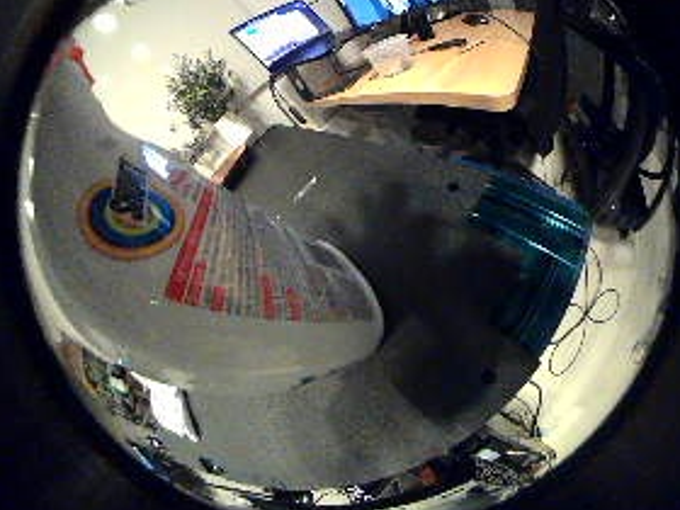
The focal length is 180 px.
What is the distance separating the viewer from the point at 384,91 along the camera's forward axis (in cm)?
25.2

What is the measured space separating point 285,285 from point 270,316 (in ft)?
0.052

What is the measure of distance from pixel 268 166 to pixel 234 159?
0.263 metres

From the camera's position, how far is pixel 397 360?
108 millimetres

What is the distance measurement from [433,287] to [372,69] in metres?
0.625

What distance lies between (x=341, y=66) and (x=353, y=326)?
93.0 centimetres

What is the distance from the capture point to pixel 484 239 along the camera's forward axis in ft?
0.322

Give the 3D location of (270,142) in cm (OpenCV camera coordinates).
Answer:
(-21.5, -32.3, 45.6)

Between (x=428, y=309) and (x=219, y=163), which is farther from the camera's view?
(x=219, y=163)

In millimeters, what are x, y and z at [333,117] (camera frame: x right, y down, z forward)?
(-38, -660, 726)

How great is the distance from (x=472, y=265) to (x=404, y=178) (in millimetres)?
96

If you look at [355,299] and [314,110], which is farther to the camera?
[314,110]

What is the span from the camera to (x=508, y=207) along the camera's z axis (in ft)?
0.329

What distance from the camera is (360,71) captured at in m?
0.376

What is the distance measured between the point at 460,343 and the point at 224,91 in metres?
0.787

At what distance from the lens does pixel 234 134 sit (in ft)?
1.608

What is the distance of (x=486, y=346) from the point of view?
0.269 ft

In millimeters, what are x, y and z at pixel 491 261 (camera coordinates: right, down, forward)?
(92, 10, 93)

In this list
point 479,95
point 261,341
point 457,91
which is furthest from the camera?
point 457,91

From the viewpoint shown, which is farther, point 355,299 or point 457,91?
point 457,91

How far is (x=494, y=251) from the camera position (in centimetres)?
9.3

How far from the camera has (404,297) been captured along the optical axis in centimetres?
11.9

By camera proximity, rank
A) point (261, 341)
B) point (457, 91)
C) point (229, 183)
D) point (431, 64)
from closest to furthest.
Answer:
point (261, 341)
point (457, 91)
point (431, 64)
point (229, 183)
